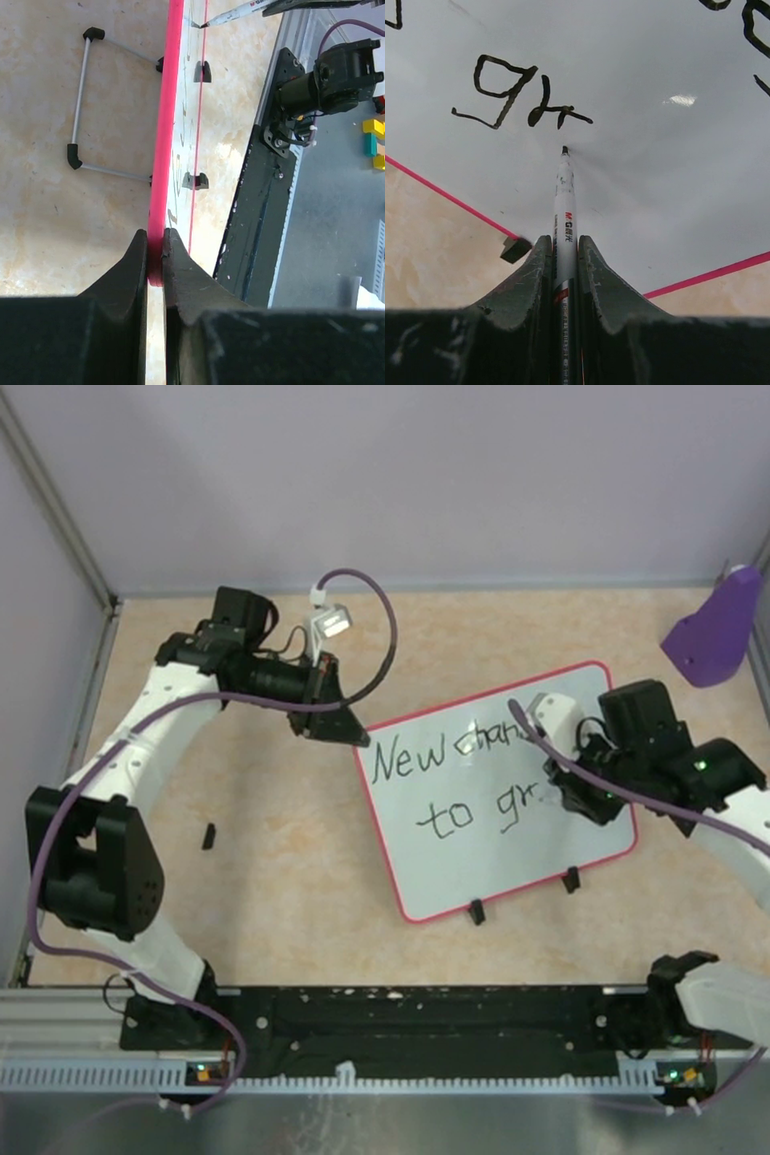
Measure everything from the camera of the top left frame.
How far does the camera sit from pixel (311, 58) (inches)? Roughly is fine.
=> 28 in
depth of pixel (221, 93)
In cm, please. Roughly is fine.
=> 51 cm
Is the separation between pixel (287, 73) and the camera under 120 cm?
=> yes
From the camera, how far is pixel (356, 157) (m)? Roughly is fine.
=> 0.80 m
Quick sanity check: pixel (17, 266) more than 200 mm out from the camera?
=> yes
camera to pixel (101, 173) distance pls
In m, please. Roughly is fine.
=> 0.36 m
